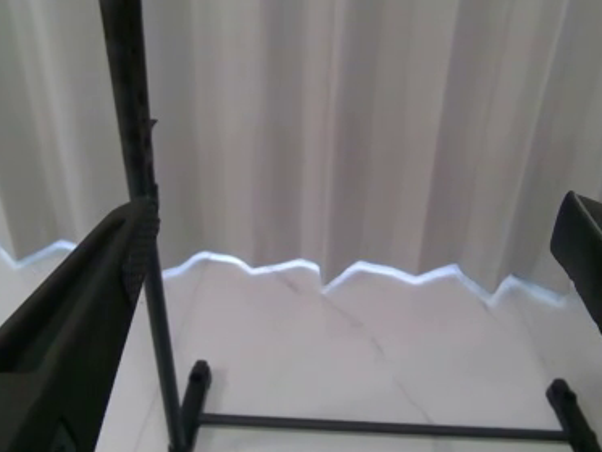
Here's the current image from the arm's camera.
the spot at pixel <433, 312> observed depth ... 126 centimeters.
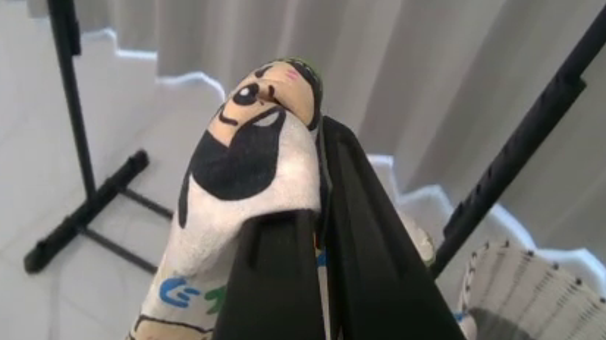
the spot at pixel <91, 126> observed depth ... 133 centimeters.
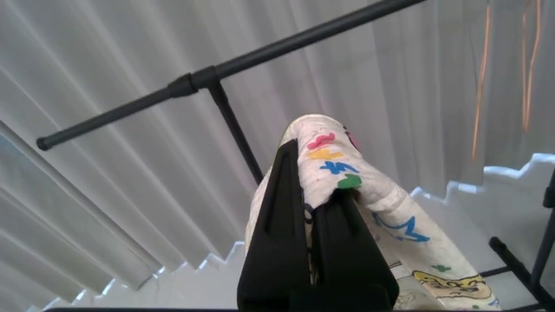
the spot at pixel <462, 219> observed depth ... 131 centimeters.
